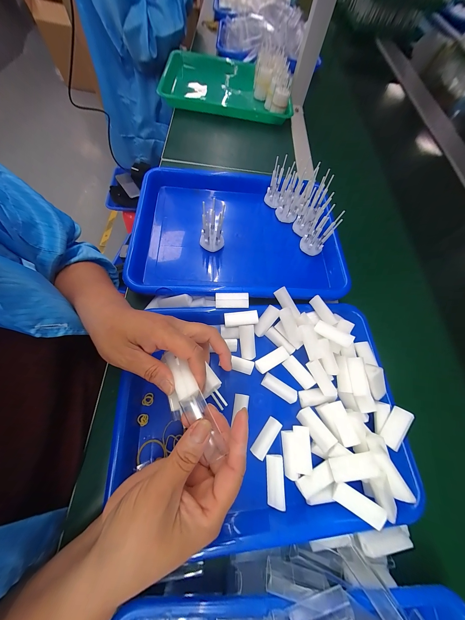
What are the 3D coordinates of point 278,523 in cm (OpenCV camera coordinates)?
(4.8, 22.2, 20.7)

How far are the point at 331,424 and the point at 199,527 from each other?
17.2 centimetres

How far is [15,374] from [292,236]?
1.317 feet

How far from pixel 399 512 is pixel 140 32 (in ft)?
3.624

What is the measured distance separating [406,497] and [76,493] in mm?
339

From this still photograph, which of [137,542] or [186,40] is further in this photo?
[186,40]

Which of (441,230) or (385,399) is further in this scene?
(441,230)

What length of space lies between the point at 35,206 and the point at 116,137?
0.885 meters

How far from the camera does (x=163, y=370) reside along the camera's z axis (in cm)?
18.2

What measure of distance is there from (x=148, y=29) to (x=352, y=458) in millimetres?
1052

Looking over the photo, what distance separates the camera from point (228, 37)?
1.807ft

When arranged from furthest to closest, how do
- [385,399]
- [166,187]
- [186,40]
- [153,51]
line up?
[186,40]
[153,51]
[166,187]
[385,399]

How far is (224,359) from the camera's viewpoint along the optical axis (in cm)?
21.1

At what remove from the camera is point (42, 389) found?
0.198 m

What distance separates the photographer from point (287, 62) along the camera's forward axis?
50.0cm

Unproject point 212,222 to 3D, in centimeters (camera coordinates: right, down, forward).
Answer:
(-3.1, -13.6, 30.9)

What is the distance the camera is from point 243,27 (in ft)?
1.734

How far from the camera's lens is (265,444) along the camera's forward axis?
238 mm

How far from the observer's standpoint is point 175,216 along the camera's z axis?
0.350 m

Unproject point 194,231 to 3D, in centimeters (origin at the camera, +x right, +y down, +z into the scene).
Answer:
(-6.4, -13.4, 33.8)

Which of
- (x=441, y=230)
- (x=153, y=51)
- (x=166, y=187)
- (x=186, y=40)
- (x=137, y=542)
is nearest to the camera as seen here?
(x=137, y=542)

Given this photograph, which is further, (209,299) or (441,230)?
(441,230)

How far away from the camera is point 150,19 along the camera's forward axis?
0.540 metres
